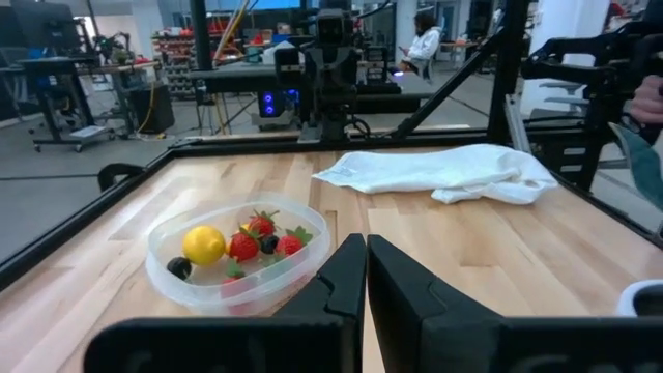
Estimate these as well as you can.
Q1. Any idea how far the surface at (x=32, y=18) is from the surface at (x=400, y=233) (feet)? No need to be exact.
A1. 15

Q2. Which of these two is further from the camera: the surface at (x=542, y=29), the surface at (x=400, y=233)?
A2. surface at (x=542, y=29)

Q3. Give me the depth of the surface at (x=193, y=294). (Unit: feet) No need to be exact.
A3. 1

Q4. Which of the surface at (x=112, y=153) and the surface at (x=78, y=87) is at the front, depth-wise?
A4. surface at (x=112, y=153)

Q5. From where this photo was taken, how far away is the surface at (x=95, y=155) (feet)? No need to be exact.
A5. 9

